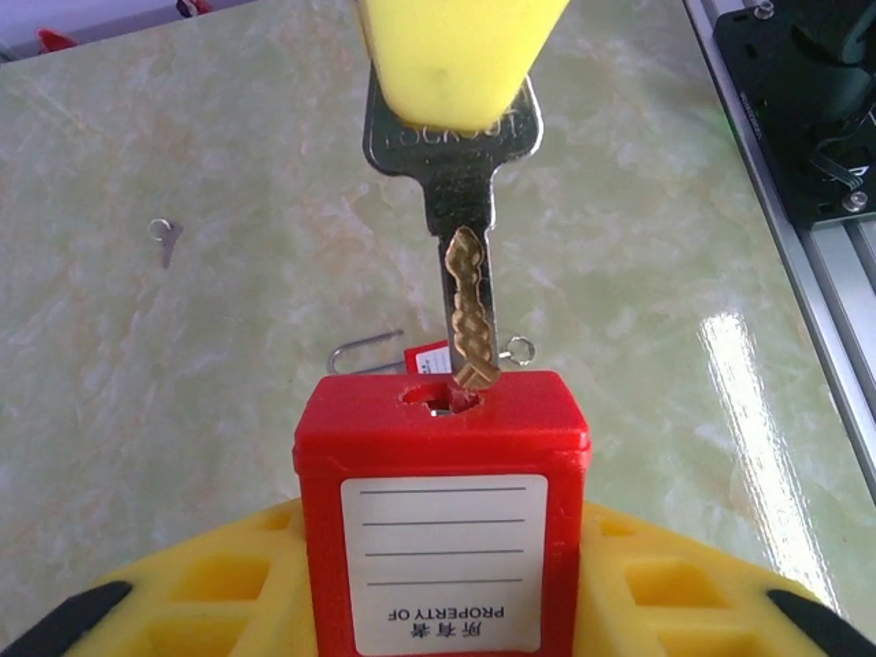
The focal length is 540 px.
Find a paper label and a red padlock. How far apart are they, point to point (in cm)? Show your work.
Paper label: at (445, 550), depth ≈ 7.1 cm
Red padlock: at (442, 492), depth ≈ 6.8 cm
Gap in the image plane ≈ 0.9 cm
Depth gap = 7.1 − 6.8 = 0.3 cm
Straight-line distance = √(gap in the image plane² + depth gap²) = √(0.9² + 0.3²) = 0.9 cm
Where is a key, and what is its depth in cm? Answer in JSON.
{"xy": [452, 163], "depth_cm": 7.2}
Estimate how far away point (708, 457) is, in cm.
32.2
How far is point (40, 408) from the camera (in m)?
0.425
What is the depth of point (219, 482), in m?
0.375
